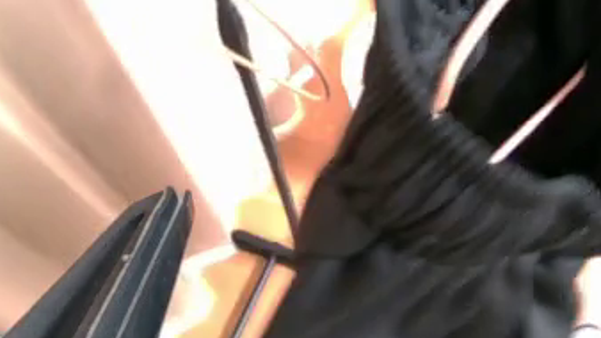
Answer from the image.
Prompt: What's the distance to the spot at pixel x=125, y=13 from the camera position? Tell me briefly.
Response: 35.6 inches or so.

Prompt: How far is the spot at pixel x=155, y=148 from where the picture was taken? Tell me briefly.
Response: Roughly 41.0 inches from the viewpoint.

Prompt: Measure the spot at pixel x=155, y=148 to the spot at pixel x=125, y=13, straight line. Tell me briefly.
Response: 9.3 inches or so.

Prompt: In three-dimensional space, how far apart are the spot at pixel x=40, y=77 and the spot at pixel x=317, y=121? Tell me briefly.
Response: They're about 34.8 inches apart.

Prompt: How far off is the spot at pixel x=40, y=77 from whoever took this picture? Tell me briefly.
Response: Maybe 32.2 inches.

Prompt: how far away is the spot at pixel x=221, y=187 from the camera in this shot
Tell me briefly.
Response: Roughly 57.1 inches from the viewpoint.

